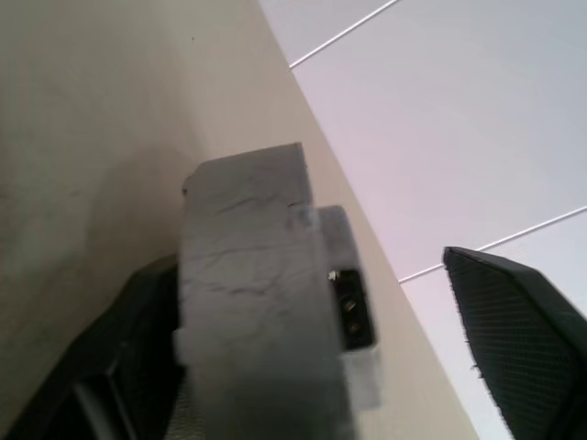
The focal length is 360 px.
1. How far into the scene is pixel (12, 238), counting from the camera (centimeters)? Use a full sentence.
In camera coordinates, pixel (12, 238) has a depth of 6.9 centimeters.
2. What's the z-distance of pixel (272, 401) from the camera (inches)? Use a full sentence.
In this image, the depth of pixel (272, 401) is roughly 2.5 inches.
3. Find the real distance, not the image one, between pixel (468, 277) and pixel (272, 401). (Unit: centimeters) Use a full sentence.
A string stretched from pixel (468, 277) to pixel (272, 401) would measure 5.5 centimeters.
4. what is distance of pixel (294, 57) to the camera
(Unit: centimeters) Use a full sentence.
Pixel (294, 57) appears at a camera distance of 51.2 centimeters.
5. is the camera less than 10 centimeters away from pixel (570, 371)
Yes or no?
yes
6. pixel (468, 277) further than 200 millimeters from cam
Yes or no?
no
